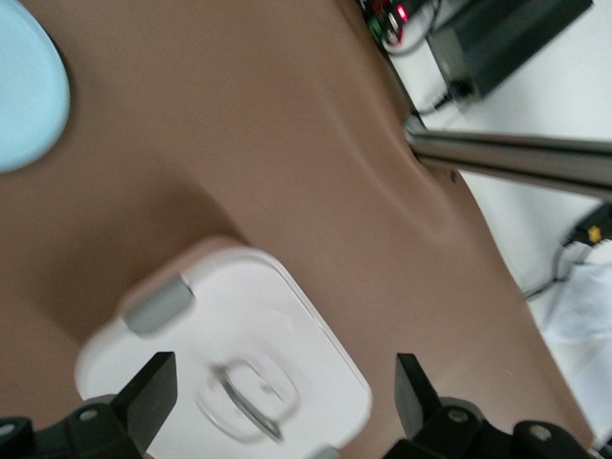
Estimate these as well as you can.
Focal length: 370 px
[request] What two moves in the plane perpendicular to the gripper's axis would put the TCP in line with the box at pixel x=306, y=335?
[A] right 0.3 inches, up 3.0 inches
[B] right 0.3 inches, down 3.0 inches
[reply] [B] right 0.3 inches, down 3.0 inches
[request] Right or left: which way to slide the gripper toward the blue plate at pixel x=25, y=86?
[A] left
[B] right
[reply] [A] left
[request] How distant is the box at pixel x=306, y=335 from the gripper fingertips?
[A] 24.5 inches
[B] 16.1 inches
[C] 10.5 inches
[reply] [C] 10.5 inches
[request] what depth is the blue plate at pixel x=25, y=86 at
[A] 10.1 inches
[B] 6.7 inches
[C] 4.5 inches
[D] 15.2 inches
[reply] [D] 15.2 inches
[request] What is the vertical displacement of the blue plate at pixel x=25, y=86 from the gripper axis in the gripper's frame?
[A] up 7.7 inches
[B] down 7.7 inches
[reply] [A] up 7.7 inches
